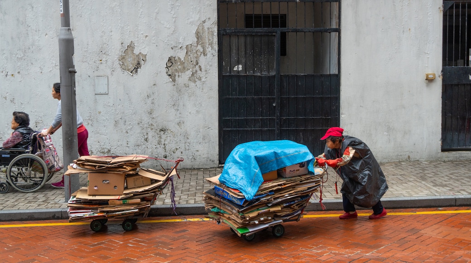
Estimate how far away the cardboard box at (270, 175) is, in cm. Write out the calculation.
Edge pixels: (262, 178), (277, 174)
Real size ≈ 18.5 cm
Size in the image = √((277 - 262)² + (178 - 174)²) = 16 px
Focal length ≈ 470 px
Distance from the camera = focal length · real size / size in the image = 470 · 18.5 / 16 = 543.4 cm
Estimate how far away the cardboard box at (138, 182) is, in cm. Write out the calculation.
Edge pixels: (126, 182), (151, 180)
Real size ≈ 33.0 cm
Size in the image = √((151 - 126)² + (182 - 180)²) = 25 px
Distance from the camera = focal length · real size / size in the image = 470 · 33.0 / 25 = 620.4 cm
